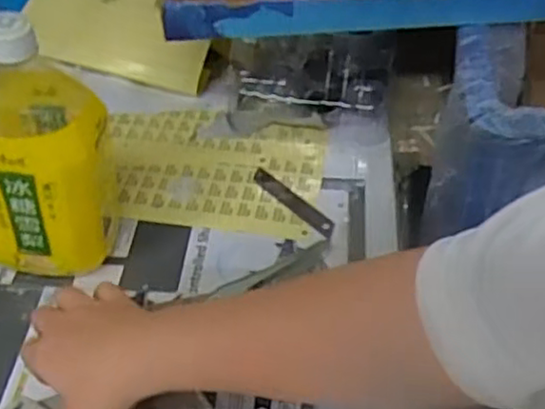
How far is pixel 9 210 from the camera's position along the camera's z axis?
464 mm

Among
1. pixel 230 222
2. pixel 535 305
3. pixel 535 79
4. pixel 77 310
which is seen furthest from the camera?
pixel 535 79

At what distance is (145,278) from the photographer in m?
0.532

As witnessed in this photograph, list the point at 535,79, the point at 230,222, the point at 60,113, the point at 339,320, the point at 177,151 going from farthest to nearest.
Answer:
the point at 535,79 → the point at 177,151 → the point at 230,222 → the point at 60,113 → the point at 339,320

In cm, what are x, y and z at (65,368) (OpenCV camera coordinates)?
(-12.2, 9.6, 39.8)

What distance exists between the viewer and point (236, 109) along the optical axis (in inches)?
25.91

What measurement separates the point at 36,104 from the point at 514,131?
1.142ft

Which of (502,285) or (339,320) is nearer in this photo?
(502,285)

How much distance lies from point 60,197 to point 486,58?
0.348 metres

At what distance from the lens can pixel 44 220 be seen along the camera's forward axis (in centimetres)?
47.0

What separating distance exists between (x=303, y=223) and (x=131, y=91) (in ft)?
0.847

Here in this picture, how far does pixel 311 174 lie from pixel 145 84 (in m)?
0.213

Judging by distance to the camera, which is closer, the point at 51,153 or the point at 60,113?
the point at 51,153

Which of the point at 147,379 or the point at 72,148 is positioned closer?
the point at 147,379

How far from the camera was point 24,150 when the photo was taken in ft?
1.398

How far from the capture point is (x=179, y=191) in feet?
1.936

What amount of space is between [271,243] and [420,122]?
224 mm

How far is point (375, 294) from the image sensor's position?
0.328 meters

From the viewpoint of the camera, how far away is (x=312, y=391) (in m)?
0.341

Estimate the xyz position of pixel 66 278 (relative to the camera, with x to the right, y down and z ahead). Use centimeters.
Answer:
(-16.1, 5.8, 53.0)

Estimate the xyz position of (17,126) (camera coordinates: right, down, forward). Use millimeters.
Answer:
(-187, -58, 499)

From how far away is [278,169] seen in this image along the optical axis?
1.987ft

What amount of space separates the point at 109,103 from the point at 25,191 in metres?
0.285
